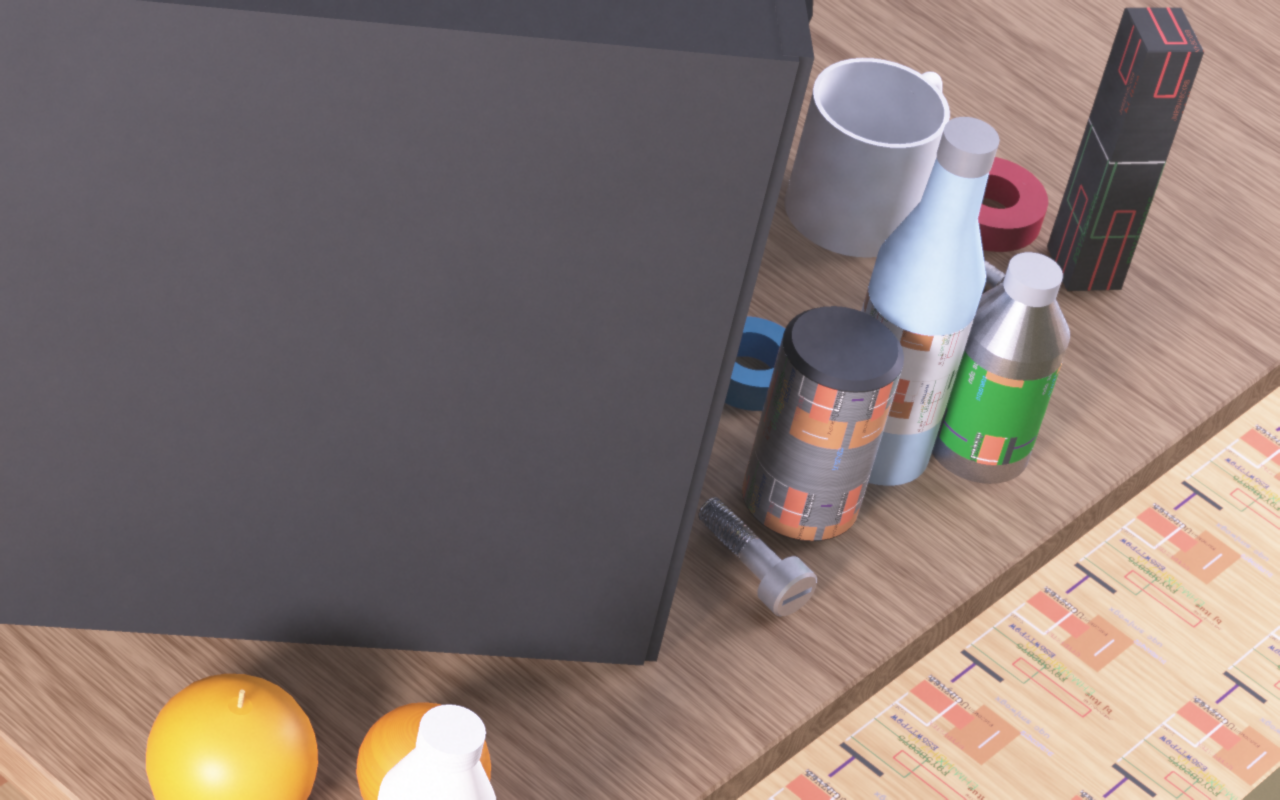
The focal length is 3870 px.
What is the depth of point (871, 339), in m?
2.07
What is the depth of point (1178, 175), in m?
2.42
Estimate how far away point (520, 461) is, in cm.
192.1
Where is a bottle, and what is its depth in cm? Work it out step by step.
Position in the image: (1005, 375)
Opposite edges: (963, 354), (1054, 383)
Size in the image = sqrt((1054 - 963)^2 + (383 - 354)^2) = 96 px
Actual size: about 5.3 cm
Depth = focal length * actual size / size in the image = 3870 * 5.3 / 96 = 213.7 cm
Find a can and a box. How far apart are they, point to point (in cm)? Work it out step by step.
Can: at (822, 423), depth: about 205.6 cm
Box: at (1124, 147), depth: about 224.0 cm
Gap in the image plane: about 24.3 cm
Depth gap = 224.0 - 205.6 = 18.4 cm
Total distance = sqrt(gap in the image plane^2 + depth gap^2) = sqrt(24.3^2 + 18.4^2) = 30.5 cm
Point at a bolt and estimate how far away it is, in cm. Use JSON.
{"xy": [773, 572], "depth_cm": 206.1}
